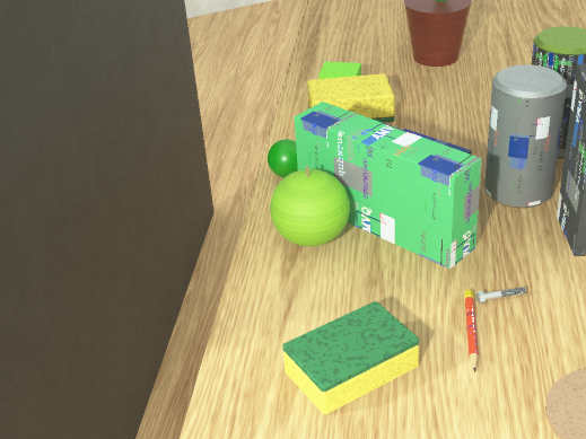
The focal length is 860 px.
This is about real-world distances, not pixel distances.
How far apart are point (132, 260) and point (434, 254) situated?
97.0cm

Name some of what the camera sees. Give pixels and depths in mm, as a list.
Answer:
- ball (282,157): 862 mm
- can (524,134): 767 mm
- pencil (471,327): 668 mm

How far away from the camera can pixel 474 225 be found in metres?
0.75

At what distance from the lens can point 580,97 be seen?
70.4 cm

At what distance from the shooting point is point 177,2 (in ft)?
6.27

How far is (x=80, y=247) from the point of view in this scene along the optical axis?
1365 millimetres

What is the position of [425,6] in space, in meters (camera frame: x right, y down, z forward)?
(0.164, -0.265, 1.064)

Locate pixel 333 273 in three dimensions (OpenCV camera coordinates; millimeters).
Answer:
(35, 47, 749)

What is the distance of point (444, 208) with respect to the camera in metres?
0.71

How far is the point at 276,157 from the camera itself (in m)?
0.86

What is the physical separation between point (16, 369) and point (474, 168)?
71.6cm

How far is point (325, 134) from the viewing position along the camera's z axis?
77.7 cm

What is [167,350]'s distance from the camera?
1848 mm
